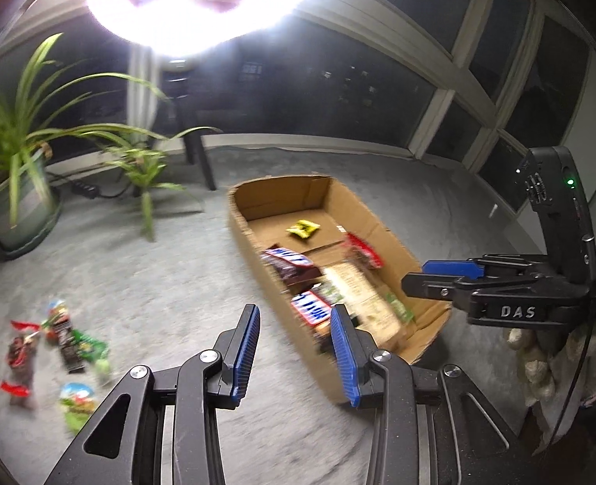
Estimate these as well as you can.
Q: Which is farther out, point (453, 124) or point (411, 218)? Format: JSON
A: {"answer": "point (453, 124)"}
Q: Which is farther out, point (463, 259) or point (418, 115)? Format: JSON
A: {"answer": "point (418, 115)"}
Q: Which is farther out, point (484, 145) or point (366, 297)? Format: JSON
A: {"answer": "point (484, 145)"}
